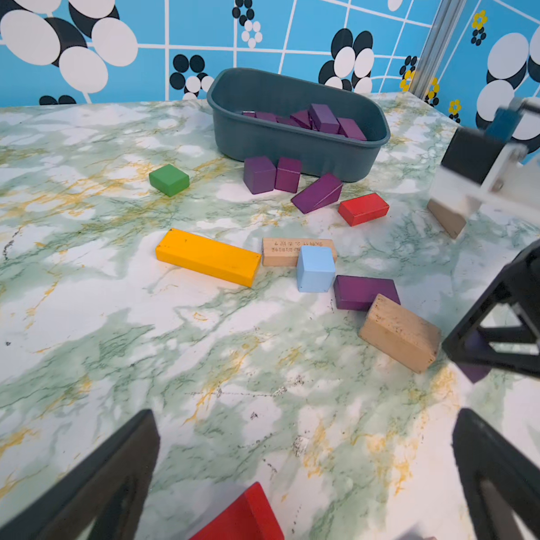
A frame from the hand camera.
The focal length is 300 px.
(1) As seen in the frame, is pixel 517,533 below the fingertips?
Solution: Yes.
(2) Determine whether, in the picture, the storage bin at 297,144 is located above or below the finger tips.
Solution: In the picture, the storage bin at 297,144 is above the finger tips.
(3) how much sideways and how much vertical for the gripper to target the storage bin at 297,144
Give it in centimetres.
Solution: It needs 0.3 centimetres to the left and 2.9 centimetres up.
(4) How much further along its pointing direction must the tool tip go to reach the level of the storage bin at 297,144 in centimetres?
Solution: Approximately 34.5 centimetres.
